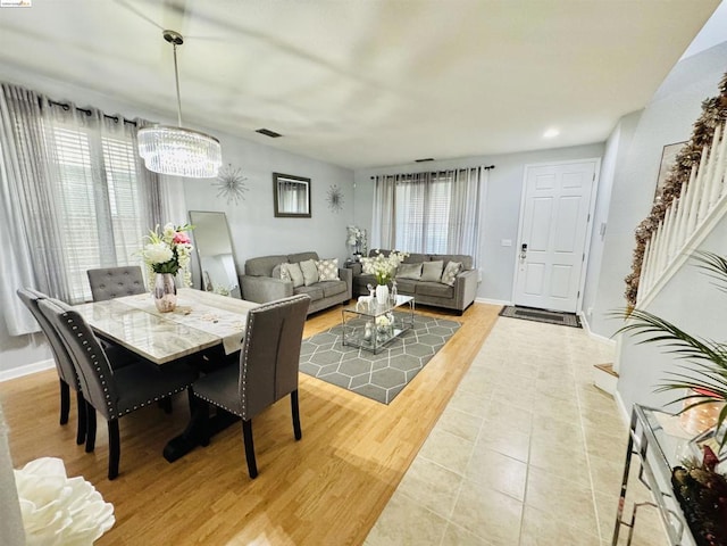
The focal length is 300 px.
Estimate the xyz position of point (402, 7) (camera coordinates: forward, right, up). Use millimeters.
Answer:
(1592, 207, 1402)

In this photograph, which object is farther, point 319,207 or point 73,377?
point 319,207

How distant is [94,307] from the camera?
7.22ft

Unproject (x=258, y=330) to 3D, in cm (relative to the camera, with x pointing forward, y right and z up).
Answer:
(150, -52, -29)

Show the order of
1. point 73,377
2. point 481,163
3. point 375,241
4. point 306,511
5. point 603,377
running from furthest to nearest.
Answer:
point 375,241 → point 481,163 → point 603,377 → point 73,377 → point 306,511

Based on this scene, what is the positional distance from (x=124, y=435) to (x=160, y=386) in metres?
0.57

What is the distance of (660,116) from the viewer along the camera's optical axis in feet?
9.25

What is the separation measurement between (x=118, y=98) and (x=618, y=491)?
4794mm

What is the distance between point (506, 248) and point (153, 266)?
15.5 ft

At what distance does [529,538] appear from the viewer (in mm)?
1348

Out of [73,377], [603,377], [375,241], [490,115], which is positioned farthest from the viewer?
[375,241]

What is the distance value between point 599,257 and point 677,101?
1.65m

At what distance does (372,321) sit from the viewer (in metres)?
3.60

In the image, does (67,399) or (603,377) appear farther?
(603,377)

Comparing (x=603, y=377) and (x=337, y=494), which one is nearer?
(x=337, y=494)

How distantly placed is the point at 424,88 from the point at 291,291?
2643mm

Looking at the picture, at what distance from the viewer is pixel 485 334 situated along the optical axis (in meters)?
3.70

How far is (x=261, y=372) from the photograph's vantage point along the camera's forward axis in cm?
162

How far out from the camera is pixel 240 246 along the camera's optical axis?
4238 mm

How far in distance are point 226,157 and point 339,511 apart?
3.97m

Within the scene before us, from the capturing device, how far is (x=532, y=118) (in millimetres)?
3184

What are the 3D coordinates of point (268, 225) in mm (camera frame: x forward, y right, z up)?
(4582, -1444, 717)

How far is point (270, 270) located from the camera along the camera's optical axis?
4426 millimetres
